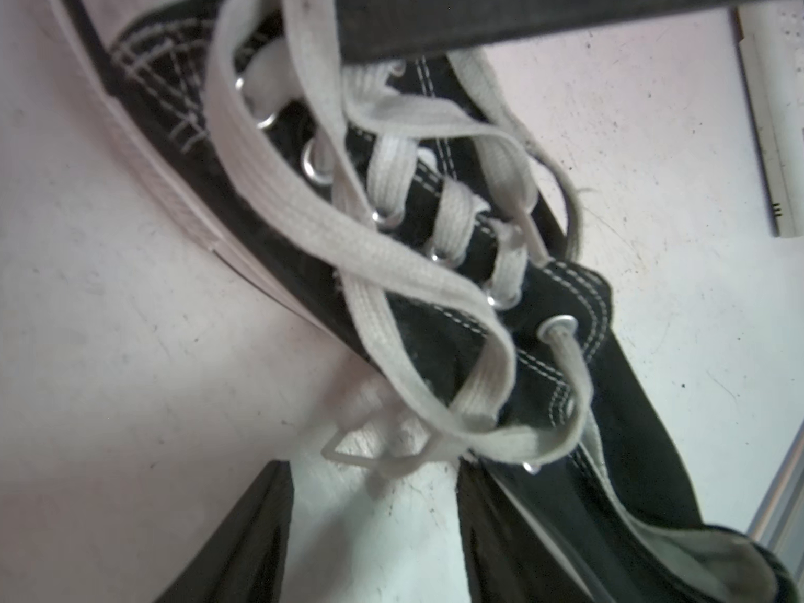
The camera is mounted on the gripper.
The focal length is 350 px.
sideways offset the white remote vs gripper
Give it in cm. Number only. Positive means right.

+22.9

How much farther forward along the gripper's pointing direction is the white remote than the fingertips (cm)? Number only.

17.2

